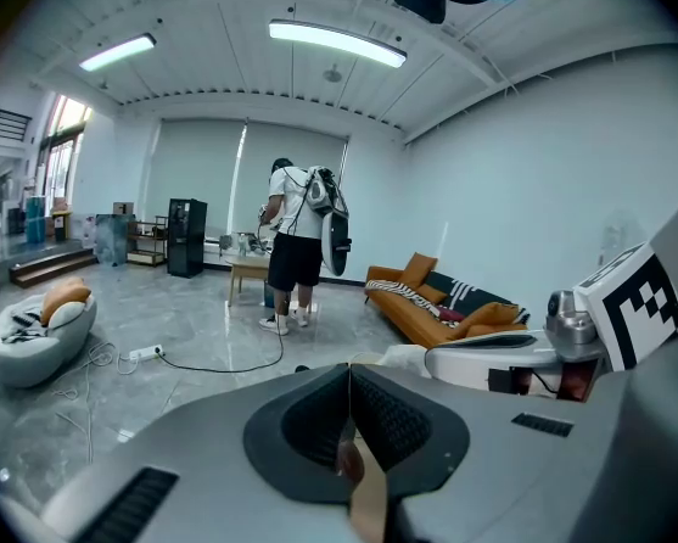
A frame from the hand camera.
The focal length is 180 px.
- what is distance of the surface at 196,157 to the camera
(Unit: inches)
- About 96.6 in.
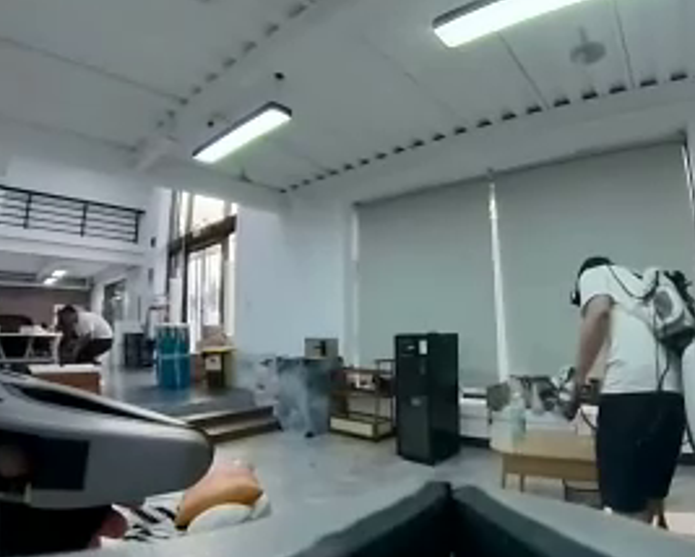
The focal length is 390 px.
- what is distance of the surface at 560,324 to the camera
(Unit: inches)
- About 119.0 in.
